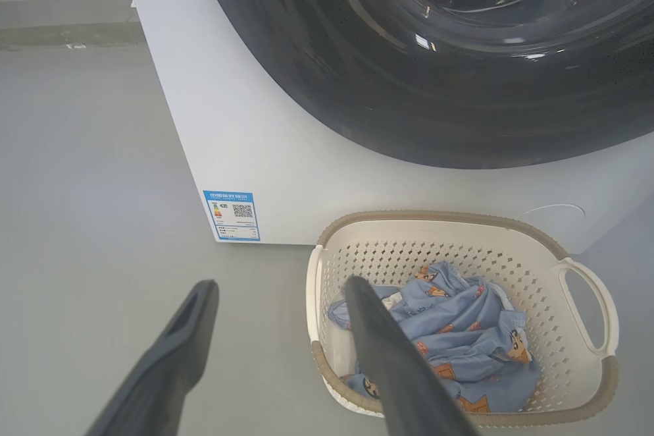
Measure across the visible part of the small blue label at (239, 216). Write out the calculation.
Physical size ≈ 7.0 cm
Opposite edges: (209, 216), (256, 216)
Size in the image = 256 − 209 = 47 px
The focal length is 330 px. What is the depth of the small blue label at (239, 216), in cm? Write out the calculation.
Depth = focal length × physical size ÷ size in the image = 330 × 7.0 ÷ 47 = 49.1 cm
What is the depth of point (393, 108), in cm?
28.0
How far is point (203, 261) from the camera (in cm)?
52.6
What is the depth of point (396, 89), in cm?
27.1
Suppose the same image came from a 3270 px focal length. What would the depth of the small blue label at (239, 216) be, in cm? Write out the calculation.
Depth = focal length × physical size ÷ size in the image = 3270 × 7.0 ÷ 47 = 487.0 cm
